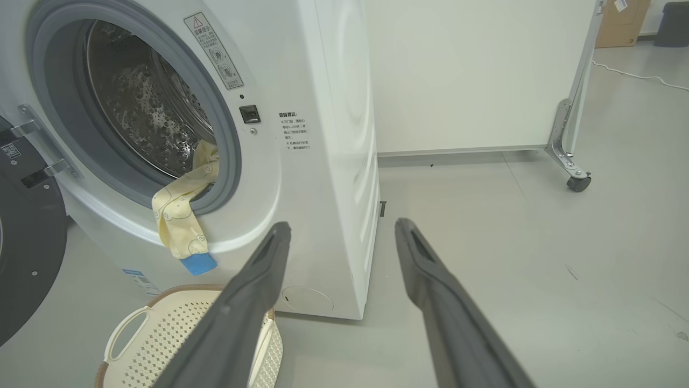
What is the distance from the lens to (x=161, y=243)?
525 millimetres

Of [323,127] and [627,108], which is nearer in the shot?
[323,127]

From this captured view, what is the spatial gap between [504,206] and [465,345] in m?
0.884

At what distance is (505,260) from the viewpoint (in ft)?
2.159

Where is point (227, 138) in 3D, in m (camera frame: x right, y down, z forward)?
(-0.159, -0.075, 0.361)

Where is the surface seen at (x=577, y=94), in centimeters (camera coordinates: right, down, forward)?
(73.7, -31.0, 80.8)

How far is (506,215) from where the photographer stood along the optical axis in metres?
0.782

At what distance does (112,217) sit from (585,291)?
1007 millimetres

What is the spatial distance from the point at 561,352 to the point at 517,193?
49.7 cm

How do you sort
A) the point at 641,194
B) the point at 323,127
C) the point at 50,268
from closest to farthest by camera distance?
the point at 323,127, the point at 50,268, the point at 641,194

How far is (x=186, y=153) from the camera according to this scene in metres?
0.659

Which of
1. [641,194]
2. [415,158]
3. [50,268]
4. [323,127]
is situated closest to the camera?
[323,127]

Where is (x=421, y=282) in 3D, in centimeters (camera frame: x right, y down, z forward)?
(2.4, 2.8, 8.2)

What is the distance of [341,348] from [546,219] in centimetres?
66.3

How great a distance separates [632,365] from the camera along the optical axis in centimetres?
43.4

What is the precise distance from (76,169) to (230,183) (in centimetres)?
32.1

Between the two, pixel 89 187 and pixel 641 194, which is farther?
pixel 641 194

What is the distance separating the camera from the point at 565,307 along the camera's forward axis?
54.2cm

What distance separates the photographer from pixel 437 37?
0.761 meters

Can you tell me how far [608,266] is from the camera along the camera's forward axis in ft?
1.963

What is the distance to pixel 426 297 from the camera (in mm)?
79

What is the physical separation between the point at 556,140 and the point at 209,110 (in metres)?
1.068

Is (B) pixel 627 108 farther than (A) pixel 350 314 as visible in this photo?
Yes
